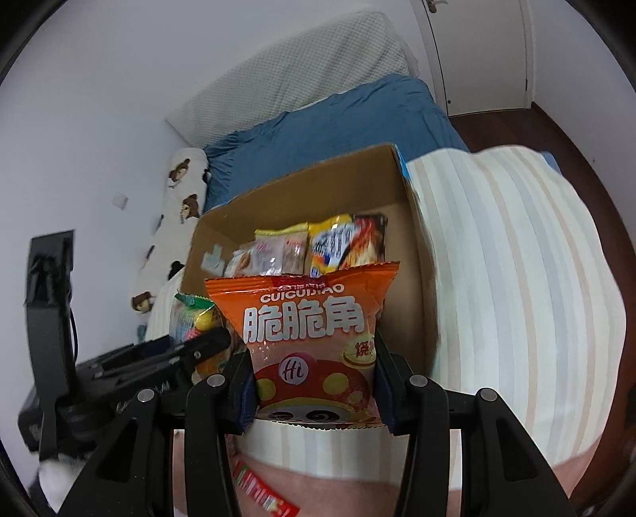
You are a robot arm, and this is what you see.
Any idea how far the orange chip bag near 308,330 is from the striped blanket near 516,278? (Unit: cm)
27.1 centimeters.

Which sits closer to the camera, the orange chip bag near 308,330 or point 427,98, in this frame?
The orange chip bag near 308,330.

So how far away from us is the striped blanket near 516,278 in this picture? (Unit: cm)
21.8 centimeters.

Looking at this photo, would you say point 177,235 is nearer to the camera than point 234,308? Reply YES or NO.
NO.

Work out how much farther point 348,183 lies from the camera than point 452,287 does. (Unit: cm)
5.3 centimeters.

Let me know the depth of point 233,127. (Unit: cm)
149.2 centimeters.

